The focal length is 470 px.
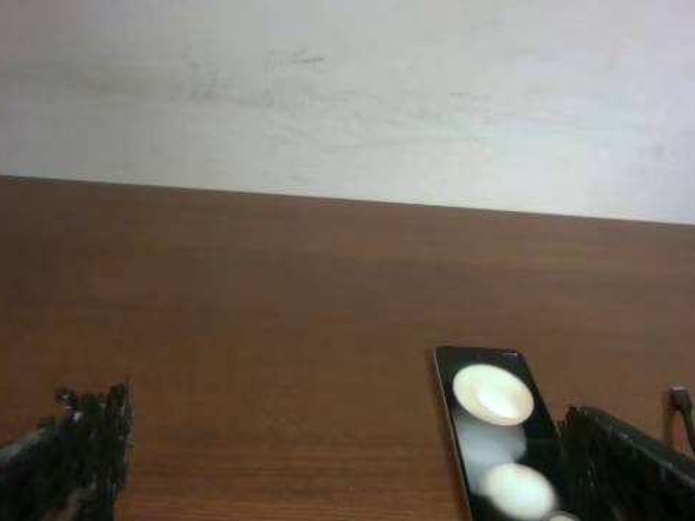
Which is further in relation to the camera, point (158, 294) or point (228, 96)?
point (228, 96)

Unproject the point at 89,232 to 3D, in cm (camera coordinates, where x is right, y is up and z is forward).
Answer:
(-27.8, 3.0, 50.8)

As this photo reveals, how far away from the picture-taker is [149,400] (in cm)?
31.5

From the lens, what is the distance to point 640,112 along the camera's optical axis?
57.1cm

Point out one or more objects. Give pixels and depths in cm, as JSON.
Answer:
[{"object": "white wall", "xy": [355, 87], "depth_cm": 56.3}]

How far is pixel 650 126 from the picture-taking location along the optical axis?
57.8cm

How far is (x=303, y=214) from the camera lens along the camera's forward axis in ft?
1.90

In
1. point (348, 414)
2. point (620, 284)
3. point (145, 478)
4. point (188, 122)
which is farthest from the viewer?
point (188, 122)

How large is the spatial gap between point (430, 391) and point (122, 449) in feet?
0.89

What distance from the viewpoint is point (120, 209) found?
56.1 cm

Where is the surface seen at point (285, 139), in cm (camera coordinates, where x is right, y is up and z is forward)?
(-7.8, 15.2, 59.5)

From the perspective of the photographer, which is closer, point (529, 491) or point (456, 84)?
point (529, 491)

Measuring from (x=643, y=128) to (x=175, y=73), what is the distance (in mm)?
578

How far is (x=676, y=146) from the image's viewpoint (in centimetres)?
59.0

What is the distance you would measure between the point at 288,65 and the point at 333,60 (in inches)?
2.09

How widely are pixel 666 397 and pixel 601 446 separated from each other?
0.33 meters

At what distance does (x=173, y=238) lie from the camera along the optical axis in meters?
0.51

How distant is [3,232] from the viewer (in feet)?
1.62
